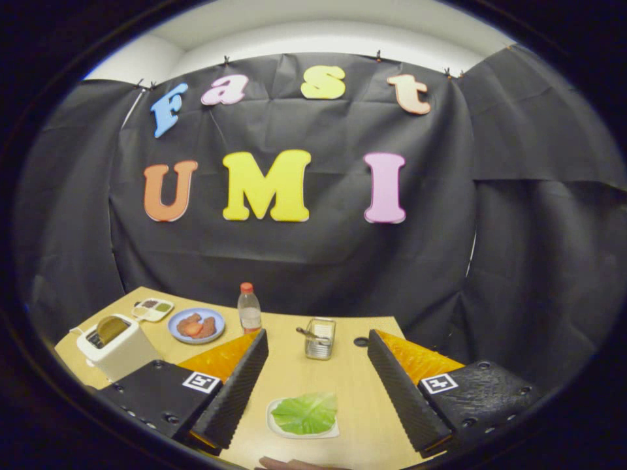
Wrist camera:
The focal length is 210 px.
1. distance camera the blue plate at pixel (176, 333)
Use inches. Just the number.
19.5
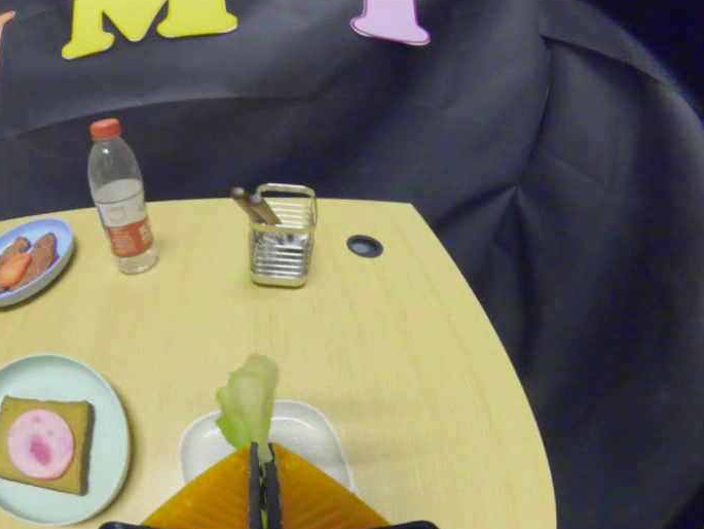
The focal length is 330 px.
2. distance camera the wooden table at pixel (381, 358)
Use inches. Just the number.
13.9
